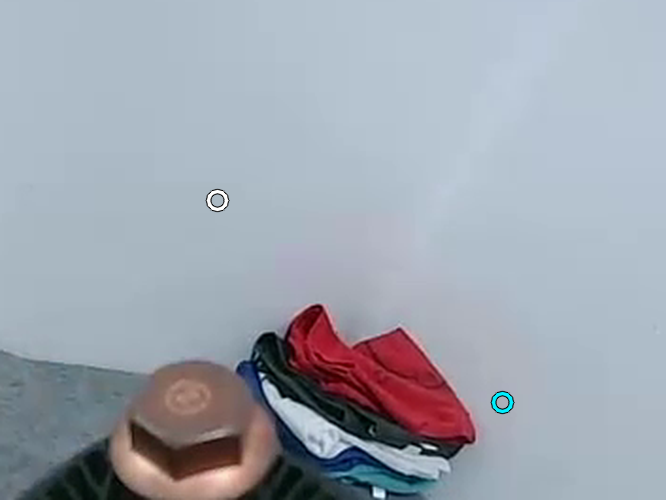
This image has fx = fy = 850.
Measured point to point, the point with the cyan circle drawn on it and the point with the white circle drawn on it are 0.324 m apart.
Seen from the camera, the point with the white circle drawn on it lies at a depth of 0.700 m.
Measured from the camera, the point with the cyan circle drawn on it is 0.797 m away.
